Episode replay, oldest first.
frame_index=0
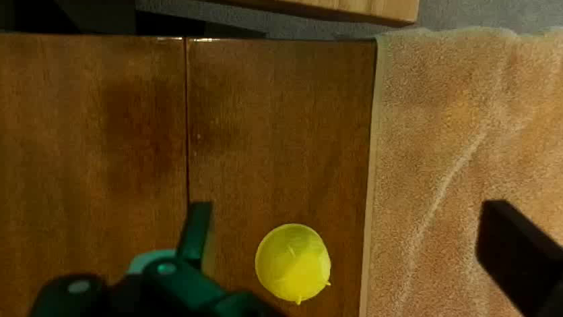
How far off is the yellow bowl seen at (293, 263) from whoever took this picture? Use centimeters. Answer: 36.3cm
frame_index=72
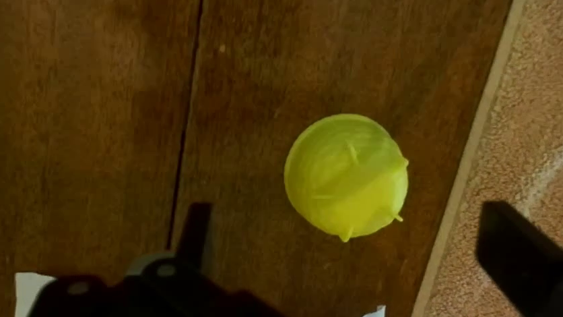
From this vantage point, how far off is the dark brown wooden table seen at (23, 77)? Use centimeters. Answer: 21.7cm
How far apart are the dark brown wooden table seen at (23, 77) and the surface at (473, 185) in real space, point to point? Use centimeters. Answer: 22.7cm
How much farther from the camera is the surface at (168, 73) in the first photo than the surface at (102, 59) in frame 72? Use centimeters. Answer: 14.1cm
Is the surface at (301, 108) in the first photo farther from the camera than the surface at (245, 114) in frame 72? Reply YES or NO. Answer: YES
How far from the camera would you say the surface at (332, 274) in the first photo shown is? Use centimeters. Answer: 41.3cm
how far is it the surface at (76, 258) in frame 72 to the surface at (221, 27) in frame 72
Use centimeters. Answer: 13.6cm
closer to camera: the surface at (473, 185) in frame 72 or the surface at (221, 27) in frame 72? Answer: The surface at (221, 27) in frame 72
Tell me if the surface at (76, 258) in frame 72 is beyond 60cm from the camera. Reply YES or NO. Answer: NO
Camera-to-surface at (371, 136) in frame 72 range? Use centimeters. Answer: 21.9cm
